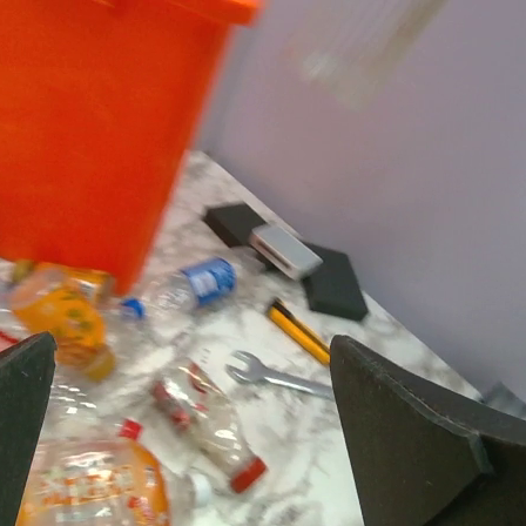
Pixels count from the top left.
Question: If the orange-label bottle seen at (98, 499) should be pushed away from the red-cap bottle seen at (203, 424), do the fingers go on its right or left side in the camera image?
Answer: right

Question: If this photo were rotated a full 360 degrees, would the orange-label bottle seen at (98, 499) end up to the left or right of the red-cap bottle seen at (203, 424)?
Answer: left

